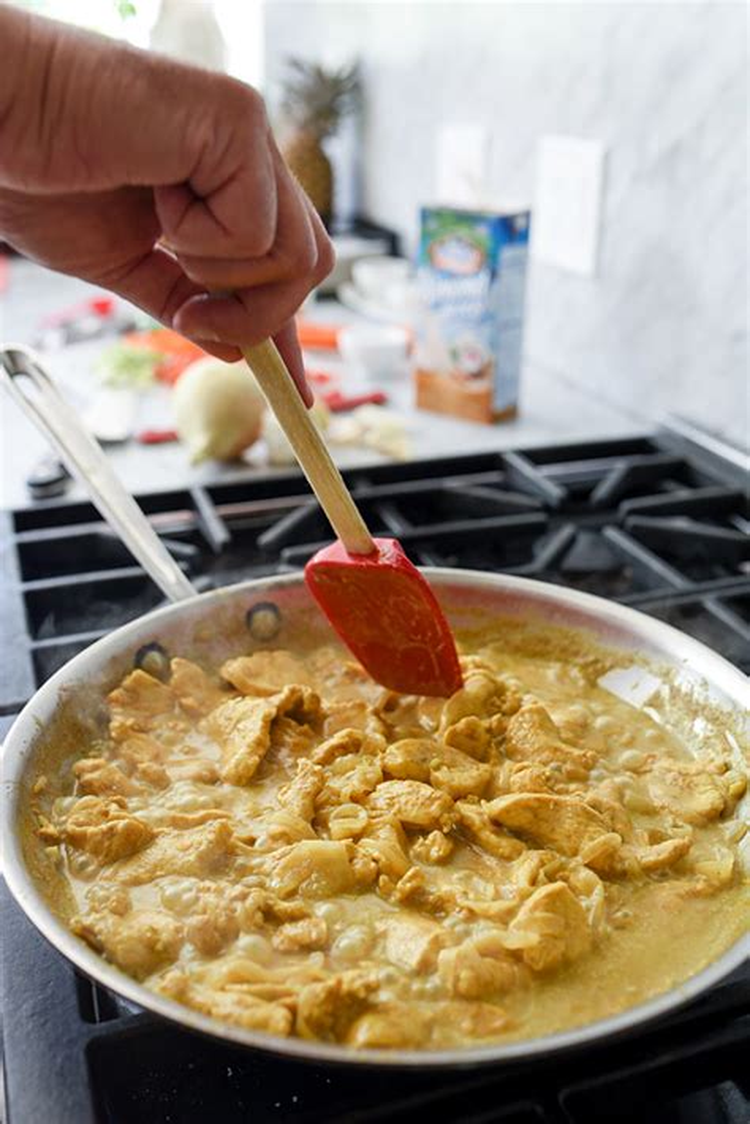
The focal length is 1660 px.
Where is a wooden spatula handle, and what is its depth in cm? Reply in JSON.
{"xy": [309, 447], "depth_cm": 80.8}
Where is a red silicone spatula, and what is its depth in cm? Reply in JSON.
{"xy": [361, 562], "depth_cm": 82.5}
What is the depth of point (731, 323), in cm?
113.2
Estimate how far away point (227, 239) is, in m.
0.742
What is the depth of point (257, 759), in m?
0.801
